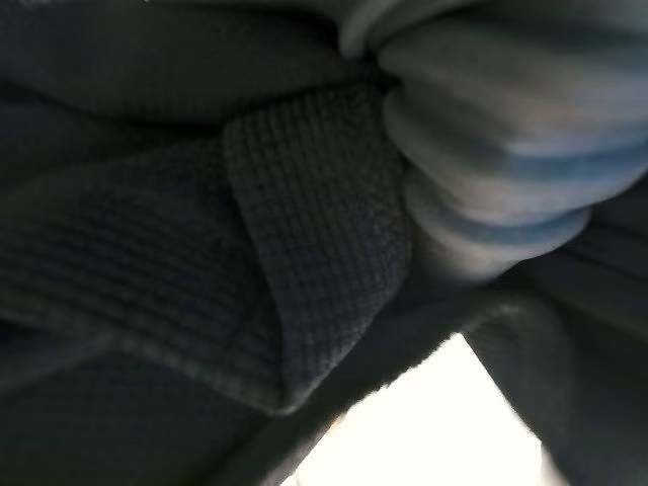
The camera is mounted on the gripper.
> Can you tell me whether point (533, 430) or point (278, 16) is closer to the camera?
Point (278, 16) is nearer.
> is point (24, 284) closer than 90 mm to the camera
yes
> Is point (143, 259) nearer the camera than point (600, 389), or is it the reverse?
Point (143, 259) is nearer the lens.
> distance point (262, 149) and point (24, 284)
A rough figure will do.
Roughly 43 mm in a straight line.
> What is the depth value of point (159, 403)? A rough figure will do.
62 mm.
> Give me the depth of point (262, 149). A rough figure will do.
It's roughly 61 mm from the lens.
> How far are point (533, 430) and point (143, 259) from each other? A rough figure will do.
The distance is about 100 mm.
